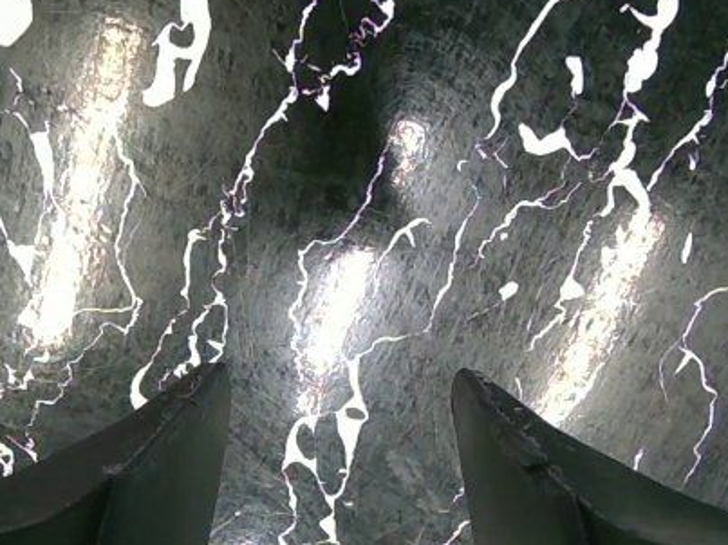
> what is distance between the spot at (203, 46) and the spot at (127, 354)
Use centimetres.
Approx. 9.8 cm
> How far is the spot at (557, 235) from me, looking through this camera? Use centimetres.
Approx. 22.3 cm
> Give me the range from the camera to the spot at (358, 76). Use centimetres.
Approx. 20.1 cm
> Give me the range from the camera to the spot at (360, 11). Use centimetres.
Approx. 19.6 cm
